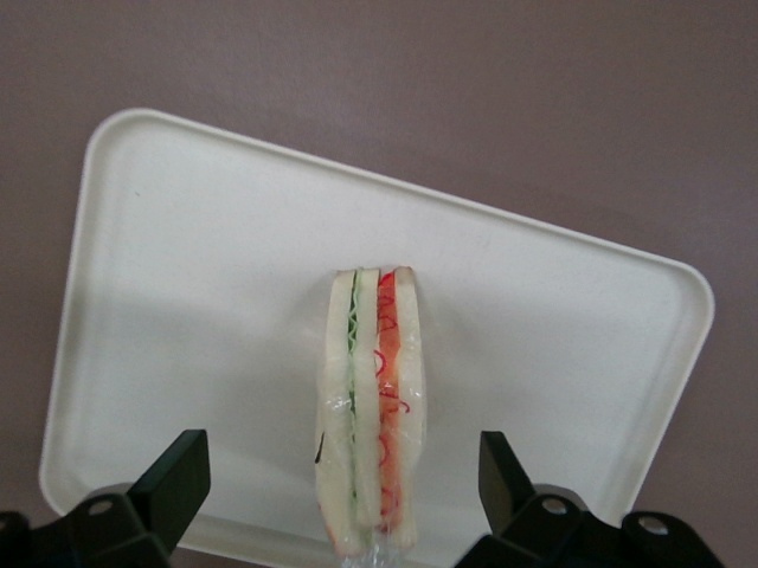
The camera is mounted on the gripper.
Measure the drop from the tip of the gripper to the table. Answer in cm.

The tips are 12.8 cm up.

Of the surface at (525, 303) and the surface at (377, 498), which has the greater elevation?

It's the surface at (377, 498).

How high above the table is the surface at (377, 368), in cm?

Its height is 6.1 cm.

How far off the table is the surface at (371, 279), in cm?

It's 1.7 cm up.

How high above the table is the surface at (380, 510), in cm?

Its height is 8.5 cm.

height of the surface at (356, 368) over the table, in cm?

Its height is 6.1 cm.

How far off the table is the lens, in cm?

It's 27.8 cm up.

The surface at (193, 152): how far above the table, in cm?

Its height is 0.0 cm.

